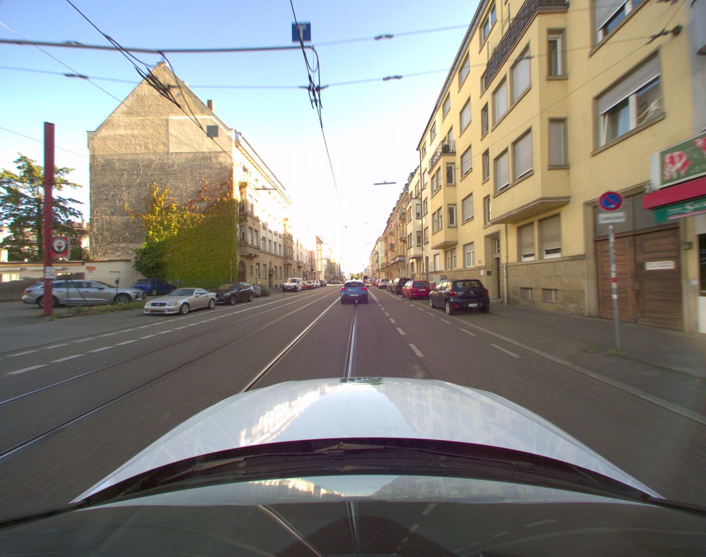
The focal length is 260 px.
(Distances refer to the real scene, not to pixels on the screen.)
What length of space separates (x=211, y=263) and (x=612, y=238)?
29.0m

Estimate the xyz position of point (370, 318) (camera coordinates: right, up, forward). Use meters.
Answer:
(0.48, -1.59, 10.18)

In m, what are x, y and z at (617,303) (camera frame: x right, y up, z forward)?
(7.78, -0.77, 7.92)

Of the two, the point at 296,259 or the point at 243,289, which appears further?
the point at 296,259

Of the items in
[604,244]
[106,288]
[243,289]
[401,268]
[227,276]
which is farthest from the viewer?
[401,268]

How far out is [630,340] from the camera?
5701 mm

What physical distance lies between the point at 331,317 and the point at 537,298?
8.72 meters

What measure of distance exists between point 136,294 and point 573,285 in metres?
21.6

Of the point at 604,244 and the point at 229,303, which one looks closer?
the point at 604,244

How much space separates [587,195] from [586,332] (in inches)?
190

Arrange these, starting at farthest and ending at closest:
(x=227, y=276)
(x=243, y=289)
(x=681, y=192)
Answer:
(x=227, y=276) → (x=243, y=289) → (x=681, y=192)

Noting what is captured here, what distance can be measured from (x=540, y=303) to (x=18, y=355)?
53.2 ft

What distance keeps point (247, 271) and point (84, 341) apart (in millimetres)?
22767

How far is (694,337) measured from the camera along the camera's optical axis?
564cm

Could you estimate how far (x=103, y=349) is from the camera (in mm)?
6422

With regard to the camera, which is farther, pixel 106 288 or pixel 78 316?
pixel 106 288

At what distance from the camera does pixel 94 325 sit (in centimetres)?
992

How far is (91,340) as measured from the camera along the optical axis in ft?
25.0

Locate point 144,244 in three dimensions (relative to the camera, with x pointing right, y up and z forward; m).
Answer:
(-21.45, 3.21, 26.53)

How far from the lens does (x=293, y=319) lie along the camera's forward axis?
1012 cm

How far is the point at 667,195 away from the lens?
17.8ft

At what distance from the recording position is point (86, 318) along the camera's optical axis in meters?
11.4

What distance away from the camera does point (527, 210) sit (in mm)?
10384
